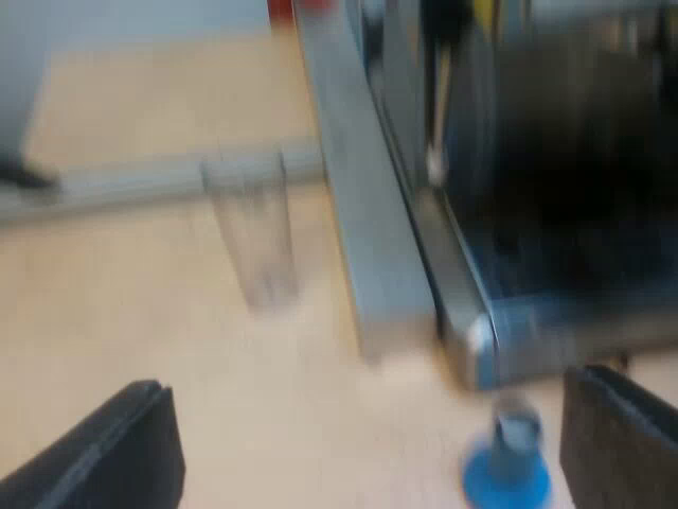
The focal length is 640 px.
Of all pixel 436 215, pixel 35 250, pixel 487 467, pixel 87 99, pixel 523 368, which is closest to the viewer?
pixel 487 467

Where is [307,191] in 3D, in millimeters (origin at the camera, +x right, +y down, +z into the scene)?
(-35, -70, 566)

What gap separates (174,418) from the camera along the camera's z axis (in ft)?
0.388

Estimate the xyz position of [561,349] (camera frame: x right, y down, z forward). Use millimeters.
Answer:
(135, 49, 405)

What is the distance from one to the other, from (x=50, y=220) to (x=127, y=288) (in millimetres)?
118

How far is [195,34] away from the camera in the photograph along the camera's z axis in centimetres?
74.4

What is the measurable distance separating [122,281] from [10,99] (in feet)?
1.270

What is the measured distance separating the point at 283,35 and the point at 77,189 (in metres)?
0.307

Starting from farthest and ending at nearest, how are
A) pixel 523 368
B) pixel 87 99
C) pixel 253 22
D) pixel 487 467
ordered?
1. pixel 253 22
2. pixel 87 99
3. pixel 523 368
4. pixel 487 467

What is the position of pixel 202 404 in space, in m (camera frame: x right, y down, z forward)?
(-0.096, 0.089, 0.427)

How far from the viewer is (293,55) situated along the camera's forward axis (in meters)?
0.702

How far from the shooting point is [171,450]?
0.115 m

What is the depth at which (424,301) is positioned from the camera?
41.1 centimetres

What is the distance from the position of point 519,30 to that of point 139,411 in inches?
9.37

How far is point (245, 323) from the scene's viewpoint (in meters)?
0.470

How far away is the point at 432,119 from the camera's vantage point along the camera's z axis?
42.7 centimetres

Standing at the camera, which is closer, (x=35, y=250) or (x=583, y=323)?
(x=583, y=323)

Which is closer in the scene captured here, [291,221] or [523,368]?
[523,368]

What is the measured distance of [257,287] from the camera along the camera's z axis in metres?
0.461

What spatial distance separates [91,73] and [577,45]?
51.1 centimetres

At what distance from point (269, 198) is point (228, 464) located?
6.60 inches

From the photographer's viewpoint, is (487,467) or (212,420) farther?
(212,420)

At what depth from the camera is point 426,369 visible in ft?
1.431
